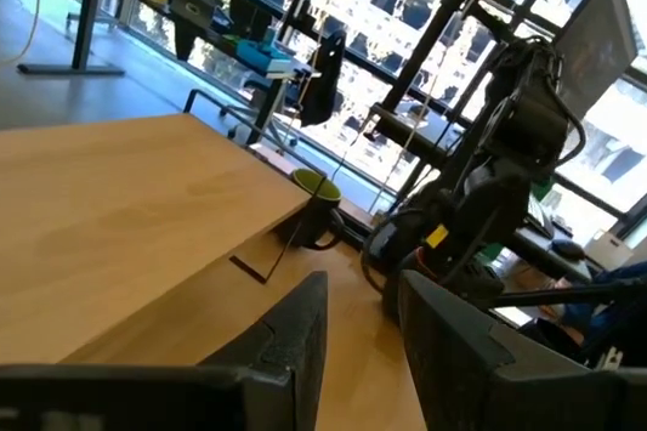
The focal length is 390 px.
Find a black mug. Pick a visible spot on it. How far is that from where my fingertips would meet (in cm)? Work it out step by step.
Where the fingertips would meet: at (361, 285), depth ≈ 11.0 cm
Black mug: at (319, 219), depth ≈ 60.3 cm
Forward = object depth − fingertip depth = 60.3 − 11.0 = 49.3 cm
Right of the fingertips ≈ -1.8 cm
Down from the fingertips ≈ -1.5 cm
Total distance = √(forward² + right² + down²) = √(49.3² + (-1.8)² + (-1.5)²) = 49.4 cm
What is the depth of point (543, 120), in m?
0.417
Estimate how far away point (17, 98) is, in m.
2.030
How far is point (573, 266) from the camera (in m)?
1.067
